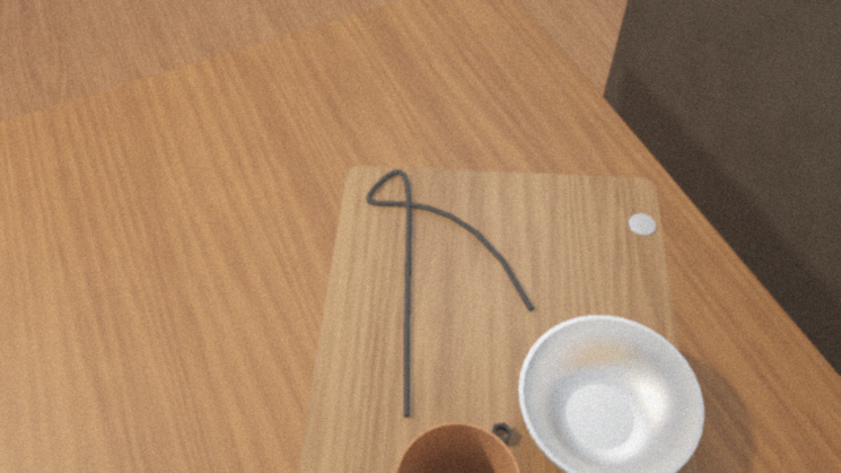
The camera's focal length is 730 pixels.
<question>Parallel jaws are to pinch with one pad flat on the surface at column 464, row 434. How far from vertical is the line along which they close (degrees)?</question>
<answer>88°</answer>
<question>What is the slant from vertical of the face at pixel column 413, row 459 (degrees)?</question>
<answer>3°</answer>
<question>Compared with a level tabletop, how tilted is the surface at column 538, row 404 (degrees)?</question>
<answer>47°</answer>
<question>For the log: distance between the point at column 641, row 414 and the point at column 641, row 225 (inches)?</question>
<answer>7.8 inches</answer>
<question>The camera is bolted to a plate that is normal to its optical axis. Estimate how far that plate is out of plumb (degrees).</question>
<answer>55°</answer>
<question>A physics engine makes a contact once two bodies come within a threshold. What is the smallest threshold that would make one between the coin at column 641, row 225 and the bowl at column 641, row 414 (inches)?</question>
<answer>5.2 inches</answer>
